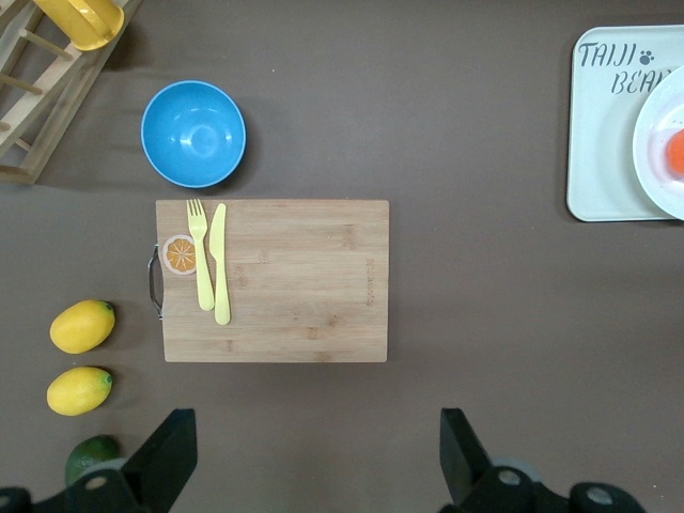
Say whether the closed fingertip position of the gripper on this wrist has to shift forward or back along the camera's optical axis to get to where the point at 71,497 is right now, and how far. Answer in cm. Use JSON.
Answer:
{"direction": "back", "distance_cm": 6.6}

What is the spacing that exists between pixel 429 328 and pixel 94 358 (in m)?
0.50

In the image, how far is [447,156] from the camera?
0.59 metres

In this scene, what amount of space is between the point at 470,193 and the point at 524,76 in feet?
0.58

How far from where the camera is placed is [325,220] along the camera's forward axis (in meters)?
0.58

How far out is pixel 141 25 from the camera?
55.6 centimetres

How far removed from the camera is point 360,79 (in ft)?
1.87

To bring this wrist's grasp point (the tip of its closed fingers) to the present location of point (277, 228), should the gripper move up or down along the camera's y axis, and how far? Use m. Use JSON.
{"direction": "up", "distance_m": 0.109}

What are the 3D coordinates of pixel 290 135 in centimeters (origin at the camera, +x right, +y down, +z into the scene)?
(-7.7, -17.6, 57.9)

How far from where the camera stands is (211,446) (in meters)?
0.64

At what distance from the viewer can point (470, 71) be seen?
0.57 metres

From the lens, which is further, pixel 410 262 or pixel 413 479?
pixel 413 479

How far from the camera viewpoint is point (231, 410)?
0.63 metres

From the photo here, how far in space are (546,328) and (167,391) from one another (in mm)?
580

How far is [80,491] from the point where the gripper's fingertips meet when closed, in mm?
84

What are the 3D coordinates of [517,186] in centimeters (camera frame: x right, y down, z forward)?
(24.8, -10.7, 59.3)

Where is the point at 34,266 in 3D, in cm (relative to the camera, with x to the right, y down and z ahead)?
(-45.1, 0.8, 59.5)

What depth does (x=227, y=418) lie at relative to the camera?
63.0cm

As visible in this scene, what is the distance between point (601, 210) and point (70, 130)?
763 mm

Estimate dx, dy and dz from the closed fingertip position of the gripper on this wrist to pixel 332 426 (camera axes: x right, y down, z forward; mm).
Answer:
(-9, 192, 470)

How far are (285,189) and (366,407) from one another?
1.141ft

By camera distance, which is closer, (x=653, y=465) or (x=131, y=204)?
(x=131, y=204)

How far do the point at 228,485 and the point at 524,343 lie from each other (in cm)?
50.8

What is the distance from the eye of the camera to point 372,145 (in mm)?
582
